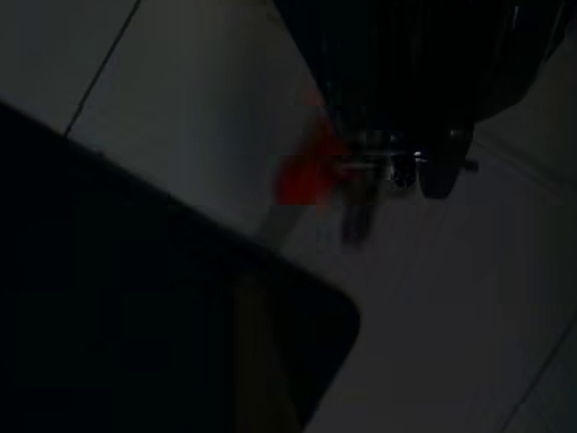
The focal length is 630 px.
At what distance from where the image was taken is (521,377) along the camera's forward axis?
0.709m

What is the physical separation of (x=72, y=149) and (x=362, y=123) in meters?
0.692

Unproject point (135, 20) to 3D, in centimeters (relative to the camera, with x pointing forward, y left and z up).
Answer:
(71.9, 17.1, 22.1)

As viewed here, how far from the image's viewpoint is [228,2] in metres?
0.701

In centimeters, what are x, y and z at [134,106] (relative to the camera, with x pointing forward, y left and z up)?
(73.3, 17.4, 12.6)

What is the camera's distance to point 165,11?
2.341ft

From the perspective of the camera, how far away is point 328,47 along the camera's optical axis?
7.9cm

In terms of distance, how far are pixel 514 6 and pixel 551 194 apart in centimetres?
66.8

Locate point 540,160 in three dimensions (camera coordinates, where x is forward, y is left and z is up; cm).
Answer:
(67.7, -28.3, 6.2)

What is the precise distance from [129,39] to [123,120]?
0.091 metres

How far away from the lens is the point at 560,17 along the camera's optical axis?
2.71 inches

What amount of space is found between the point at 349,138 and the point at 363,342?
2.125 feet

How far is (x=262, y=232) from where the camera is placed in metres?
0.720

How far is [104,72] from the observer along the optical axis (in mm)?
732

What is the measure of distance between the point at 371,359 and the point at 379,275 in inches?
3.83

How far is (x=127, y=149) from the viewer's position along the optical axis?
2.411 ft

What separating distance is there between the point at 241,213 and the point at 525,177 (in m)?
0.323

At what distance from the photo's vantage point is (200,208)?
721 mm
